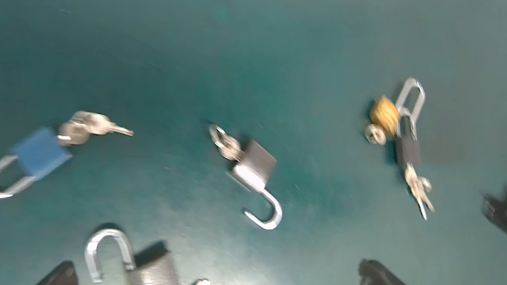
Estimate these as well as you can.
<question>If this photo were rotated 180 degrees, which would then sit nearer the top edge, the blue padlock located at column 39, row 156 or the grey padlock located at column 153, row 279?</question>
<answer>the grey padlock</answer>
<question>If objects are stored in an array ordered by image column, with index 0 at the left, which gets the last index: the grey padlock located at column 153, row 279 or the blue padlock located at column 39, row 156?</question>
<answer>the grey padlock</answer>
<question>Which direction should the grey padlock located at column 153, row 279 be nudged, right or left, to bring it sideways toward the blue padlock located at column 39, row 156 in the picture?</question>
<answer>left</answer>
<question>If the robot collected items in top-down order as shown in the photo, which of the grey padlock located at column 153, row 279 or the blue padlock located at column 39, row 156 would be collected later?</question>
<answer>the grey padlock</answer>
